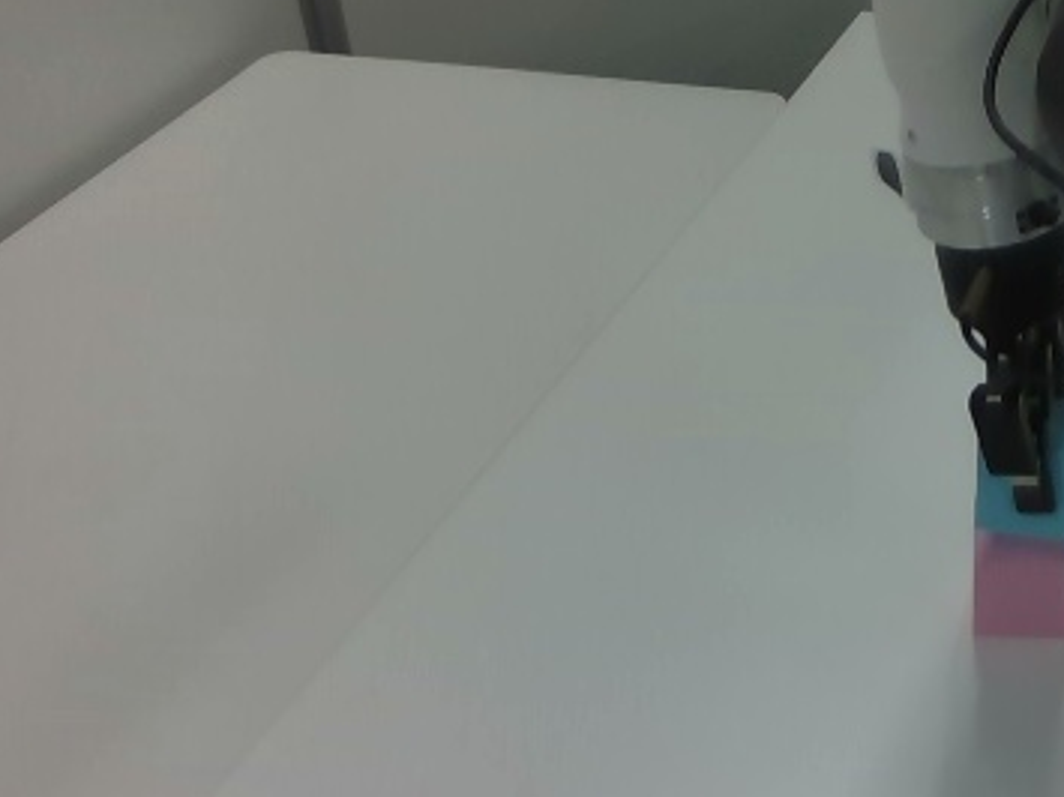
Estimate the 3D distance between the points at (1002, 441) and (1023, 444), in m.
0.011
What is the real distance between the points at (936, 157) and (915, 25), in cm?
7.0
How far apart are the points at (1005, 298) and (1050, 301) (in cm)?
2.4
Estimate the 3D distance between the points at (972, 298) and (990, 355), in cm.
3.5
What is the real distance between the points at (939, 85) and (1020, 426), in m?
0.189
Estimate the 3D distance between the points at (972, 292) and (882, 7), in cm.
16.0
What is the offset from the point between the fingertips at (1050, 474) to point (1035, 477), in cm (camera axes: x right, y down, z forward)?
-1.6, 0.3, -4.9
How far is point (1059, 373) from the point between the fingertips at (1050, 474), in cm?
6.1
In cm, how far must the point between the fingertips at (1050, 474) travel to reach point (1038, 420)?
7.3
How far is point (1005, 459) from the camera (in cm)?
99.2
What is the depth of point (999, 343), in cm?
96.7
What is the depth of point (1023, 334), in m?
0.971
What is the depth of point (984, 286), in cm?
94.9
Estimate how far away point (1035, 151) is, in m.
0.897
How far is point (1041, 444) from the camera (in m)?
0.999
